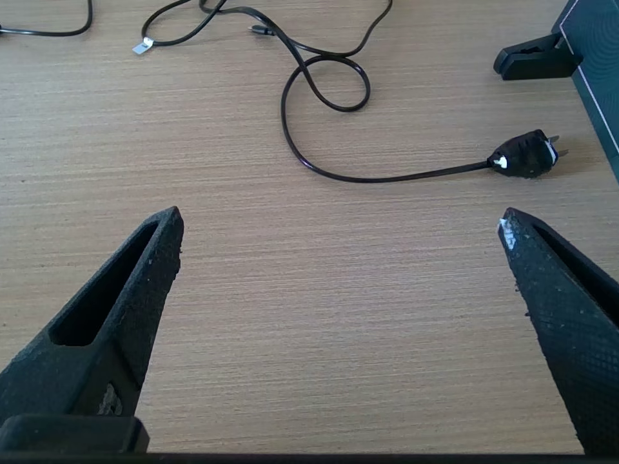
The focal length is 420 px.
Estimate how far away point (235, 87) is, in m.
0.33
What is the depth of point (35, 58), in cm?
34.2
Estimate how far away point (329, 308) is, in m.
0.25
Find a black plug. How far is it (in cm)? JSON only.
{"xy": [523, 158], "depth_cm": 28.3}
